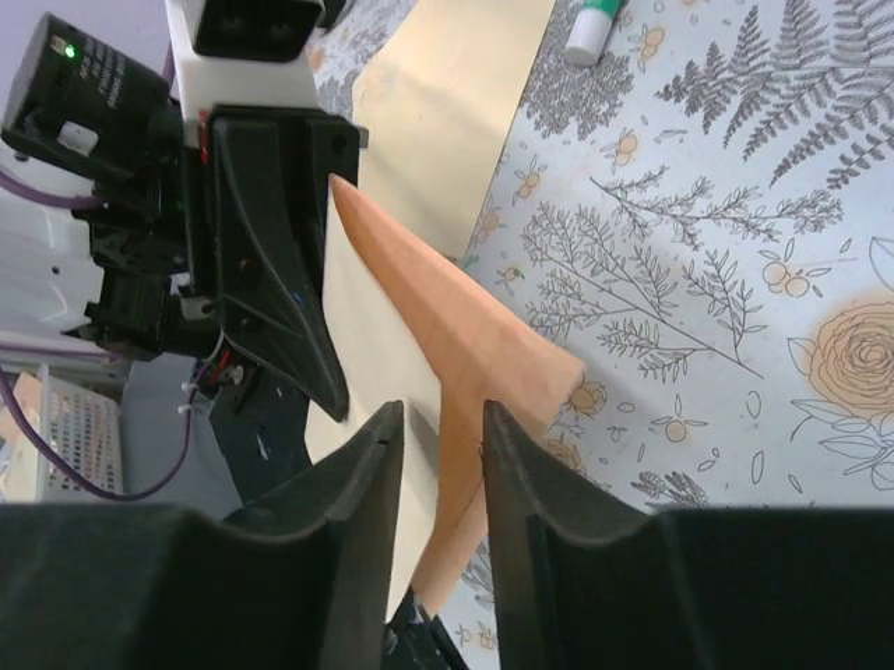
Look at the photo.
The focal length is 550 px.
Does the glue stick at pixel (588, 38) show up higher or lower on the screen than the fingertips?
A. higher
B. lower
A. higher

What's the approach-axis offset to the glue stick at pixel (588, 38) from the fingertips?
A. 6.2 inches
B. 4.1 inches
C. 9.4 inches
C. 9.4 inches

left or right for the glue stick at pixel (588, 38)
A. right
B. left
A. right

